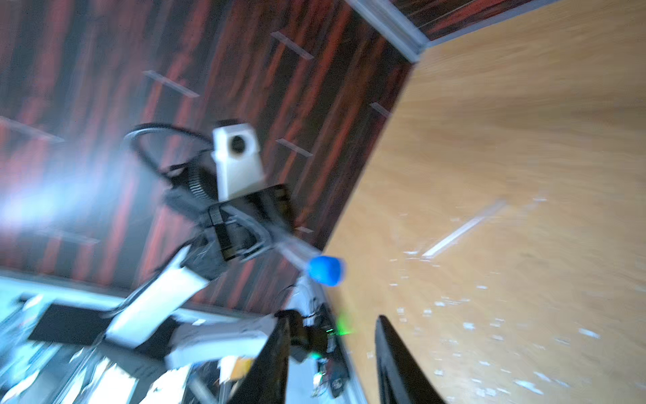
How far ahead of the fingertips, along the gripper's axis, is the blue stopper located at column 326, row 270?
4.4 cm
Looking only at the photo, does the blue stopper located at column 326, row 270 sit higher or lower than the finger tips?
higher
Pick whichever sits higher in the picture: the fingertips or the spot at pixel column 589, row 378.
the fingertips
